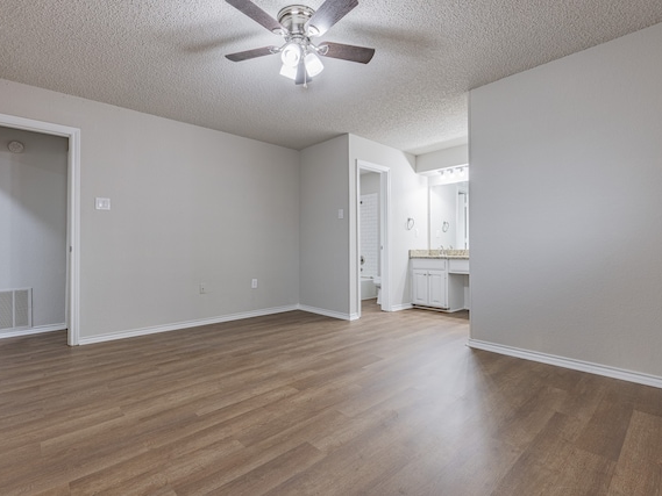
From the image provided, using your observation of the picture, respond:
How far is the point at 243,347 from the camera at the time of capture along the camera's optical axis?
123 inches

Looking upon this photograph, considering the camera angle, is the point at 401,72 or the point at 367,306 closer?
the point at 401,72

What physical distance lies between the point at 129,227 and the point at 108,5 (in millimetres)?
2124

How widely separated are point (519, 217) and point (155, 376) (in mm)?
3167

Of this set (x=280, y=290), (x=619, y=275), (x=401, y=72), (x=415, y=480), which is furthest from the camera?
(x=280, y=290)

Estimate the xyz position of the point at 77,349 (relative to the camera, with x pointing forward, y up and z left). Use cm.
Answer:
(307, -94, 236)

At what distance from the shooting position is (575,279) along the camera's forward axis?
8.54 feet

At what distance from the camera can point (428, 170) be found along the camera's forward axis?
5265mm

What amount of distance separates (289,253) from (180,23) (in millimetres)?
3227

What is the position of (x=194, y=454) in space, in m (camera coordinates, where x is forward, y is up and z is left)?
(1.51, -0.94, 0.62)

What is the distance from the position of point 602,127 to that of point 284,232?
3686 mm

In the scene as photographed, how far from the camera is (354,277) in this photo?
441 centimetres

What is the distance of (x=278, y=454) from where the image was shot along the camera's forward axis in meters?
1.52

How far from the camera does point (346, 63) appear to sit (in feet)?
8.81

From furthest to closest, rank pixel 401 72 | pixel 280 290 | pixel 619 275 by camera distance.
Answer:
pixel 280 290, pixel 401 72, pixel 619 275

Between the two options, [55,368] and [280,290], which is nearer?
[55,368]

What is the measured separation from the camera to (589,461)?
1.48m

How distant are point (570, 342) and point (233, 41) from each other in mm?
3394

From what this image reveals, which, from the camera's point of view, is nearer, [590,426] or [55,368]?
[590,426]

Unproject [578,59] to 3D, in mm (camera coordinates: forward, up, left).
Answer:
(2586, 1434, -1881)

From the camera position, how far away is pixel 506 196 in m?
2.97

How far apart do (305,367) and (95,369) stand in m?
1.61

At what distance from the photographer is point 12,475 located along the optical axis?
4.47 ft
